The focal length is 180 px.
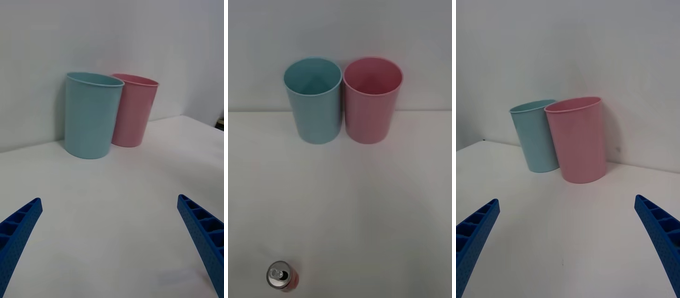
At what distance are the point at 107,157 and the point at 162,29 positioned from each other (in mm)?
532

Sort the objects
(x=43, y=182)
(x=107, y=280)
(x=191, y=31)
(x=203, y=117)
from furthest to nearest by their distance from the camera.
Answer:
(x=203, y=117)
(x=191, y=31)
(x=43, y=182)
(x=107, y=280)

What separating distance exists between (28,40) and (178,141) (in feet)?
2.063

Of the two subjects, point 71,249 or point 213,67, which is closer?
point 71,249

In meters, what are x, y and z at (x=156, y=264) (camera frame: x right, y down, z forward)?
(0.078, 0.197, 0.313)

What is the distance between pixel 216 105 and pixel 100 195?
1368 mm

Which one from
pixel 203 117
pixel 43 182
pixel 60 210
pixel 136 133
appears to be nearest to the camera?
pixel 60 210

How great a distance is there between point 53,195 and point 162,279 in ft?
0.880

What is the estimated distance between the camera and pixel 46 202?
15.41 inches

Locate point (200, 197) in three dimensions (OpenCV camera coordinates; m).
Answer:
(0.236, 0.127, 0.483)

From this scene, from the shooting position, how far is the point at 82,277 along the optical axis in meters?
0.279

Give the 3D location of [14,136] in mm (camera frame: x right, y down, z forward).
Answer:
(-278, -40, 528)

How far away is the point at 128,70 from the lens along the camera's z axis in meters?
0.677

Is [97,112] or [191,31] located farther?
[191,31]

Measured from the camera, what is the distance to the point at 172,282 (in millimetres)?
293

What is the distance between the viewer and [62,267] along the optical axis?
286 millimetres

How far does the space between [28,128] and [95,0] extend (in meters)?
0.399

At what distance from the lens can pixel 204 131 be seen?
938mm

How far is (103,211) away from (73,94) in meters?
0.295

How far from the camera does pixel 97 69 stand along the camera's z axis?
59.4 centimetres

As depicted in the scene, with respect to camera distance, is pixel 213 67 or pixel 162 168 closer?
pixel 162 168

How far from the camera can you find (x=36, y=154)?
53.4 centimetres

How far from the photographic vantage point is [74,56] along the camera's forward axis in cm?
52.5
